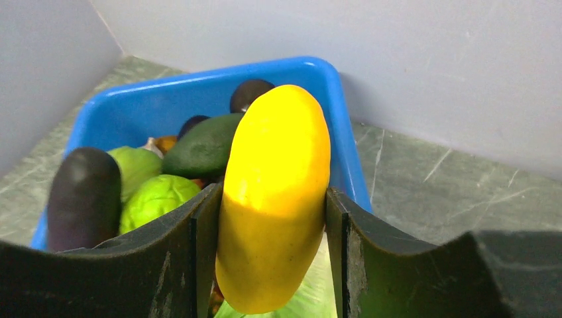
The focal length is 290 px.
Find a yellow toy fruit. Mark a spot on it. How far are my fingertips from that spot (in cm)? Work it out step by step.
Where the fingertips would meet: pixel (275, 193), depth ≈ 14.9 cm
Yellow toy fruit: pixel (272, 220), depth ≈ 12.1 cm
Ahead = object depth − fingertip depth = 12.1 − 14.9 = -2.8 cm
Right of the fingertips ≈ 0.0 cm
Down from the fingertips ≈ 0.8 cm
Total distance = √(ahead² + right² + down²) = √((-2.8)² + 0.0² + 0.8²) = 2.9 cm
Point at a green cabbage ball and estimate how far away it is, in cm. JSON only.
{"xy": [168, 190], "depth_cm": 22.4}
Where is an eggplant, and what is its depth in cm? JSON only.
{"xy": [85, 207], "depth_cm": 19.8}
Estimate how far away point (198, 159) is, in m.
0.257
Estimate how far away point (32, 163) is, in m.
0.476
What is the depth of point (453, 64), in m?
0.300
